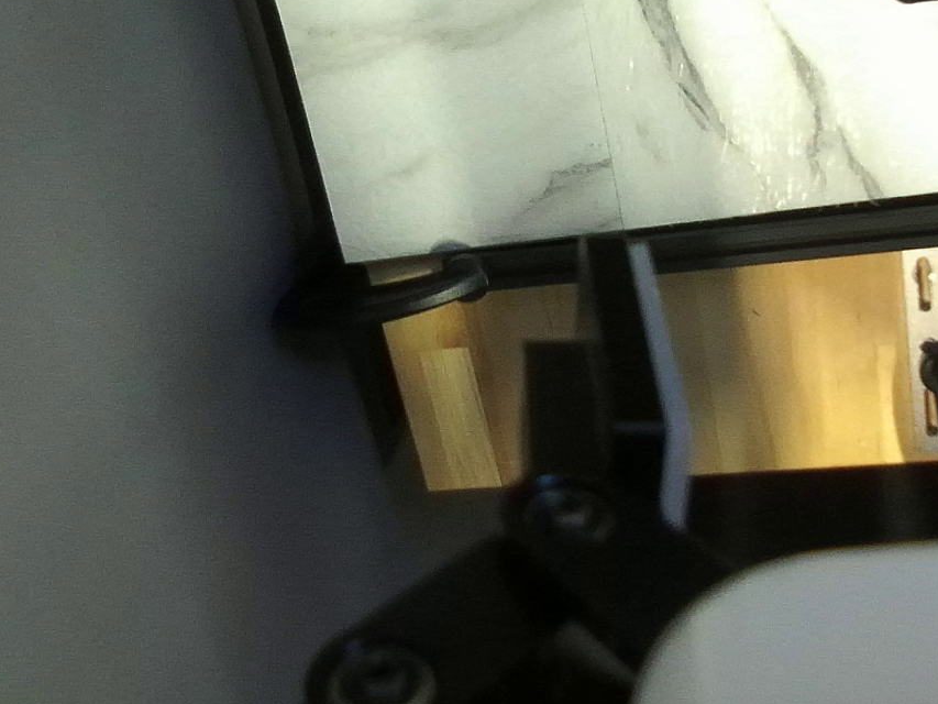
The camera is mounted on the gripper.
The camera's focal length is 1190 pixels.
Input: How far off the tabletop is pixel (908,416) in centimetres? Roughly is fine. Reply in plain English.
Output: Its height is 0 centimeters.
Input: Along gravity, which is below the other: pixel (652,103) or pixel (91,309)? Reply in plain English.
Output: Pixel (652,103) is lower.
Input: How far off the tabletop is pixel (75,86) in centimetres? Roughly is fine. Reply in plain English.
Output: It's 14 centimeters up.
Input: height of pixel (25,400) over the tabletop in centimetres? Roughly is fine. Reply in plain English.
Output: Its height is 24 centimeters.
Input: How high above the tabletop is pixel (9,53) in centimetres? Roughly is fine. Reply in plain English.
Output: It's 18 centimeters up.
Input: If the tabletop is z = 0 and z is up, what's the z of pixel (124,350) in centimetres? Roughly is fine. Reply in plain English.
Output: Its height is 17 centimeters.
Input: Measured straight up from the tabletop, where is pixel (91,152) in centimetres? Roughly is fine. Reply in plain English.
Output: Its height is 15 centimeters.
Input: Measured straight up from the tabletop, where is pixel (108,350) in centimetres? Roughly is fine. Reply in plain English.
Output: It's 18 centimeters up.
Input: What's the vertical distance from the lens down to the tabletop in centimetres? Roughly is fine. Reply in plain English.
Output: It's 57 centimeters up.
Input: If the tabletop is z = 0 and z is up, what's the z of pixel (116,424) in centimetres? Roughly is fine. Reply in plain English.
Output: It's 20 centimeters up.
